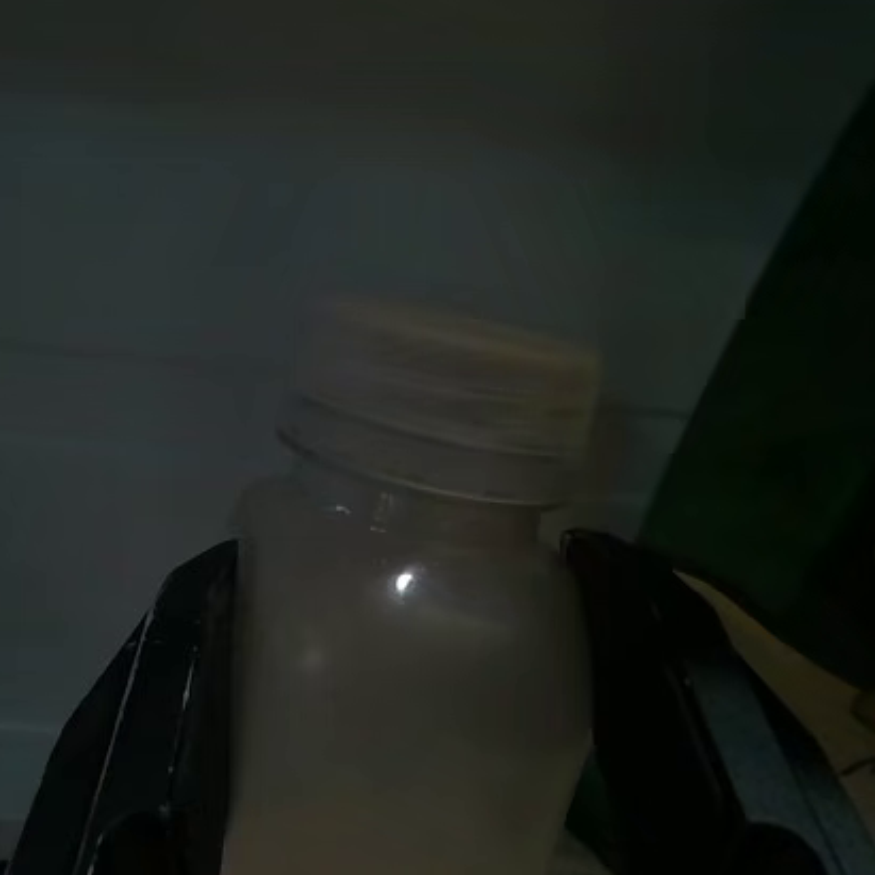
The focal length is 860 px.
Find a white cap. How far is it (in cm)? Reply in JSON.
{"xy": [437, 401], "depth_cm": 7.9}
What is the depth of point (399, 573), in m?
0.08
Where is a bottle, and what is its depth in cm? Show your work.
Location: (414, 697)
Endpoints: (240, 614), (584, 632)
Size in pixels = √((584 − 240)² + (632 − 614)²) = 344 px
Physical size ≈ 3.1 cm
Depth = focal length × physical size / size in pixels = 860 × 3.1 / 344 = 7.8 cm
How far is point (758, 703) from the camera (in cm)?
6.7
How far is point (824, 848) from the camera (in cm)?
6.3
